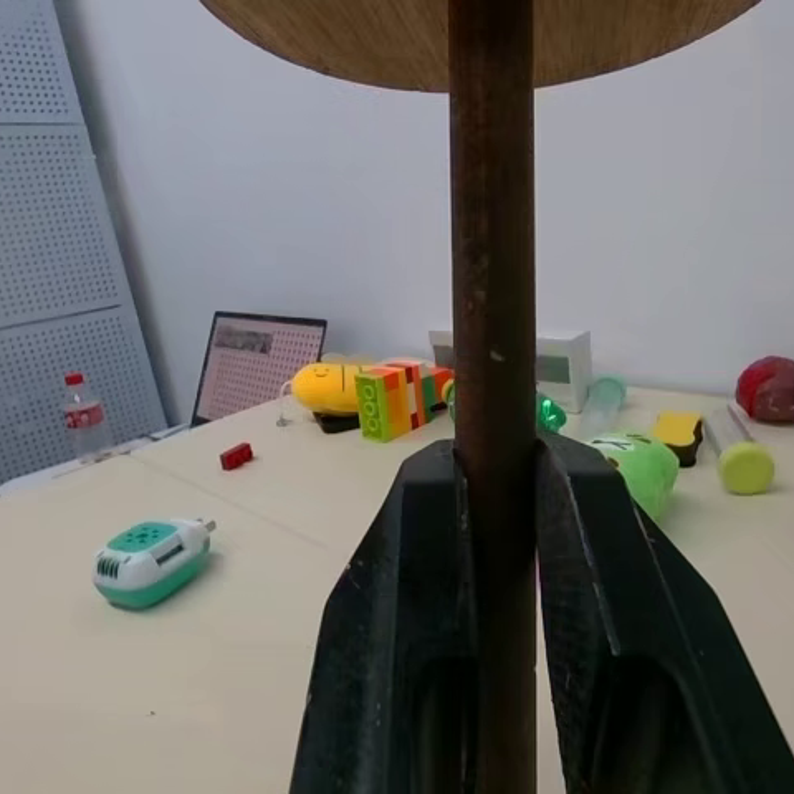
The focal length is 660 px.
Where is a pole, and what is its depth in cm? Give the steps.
Pixel: (492, 32)
Edges: (457, 397), (534, 396)
Apparent size = √((534 - 457)² + (397 - 396)²) = 77 px
Real size ≈ 1.0 cm
Depth = focal length · real size / apparent size = 660 · 1.0 / 77 = 8.6 cm
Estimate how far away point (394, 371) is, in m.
0.64
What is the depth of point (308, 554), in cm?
44.0
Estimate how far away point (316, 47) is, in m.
0.12
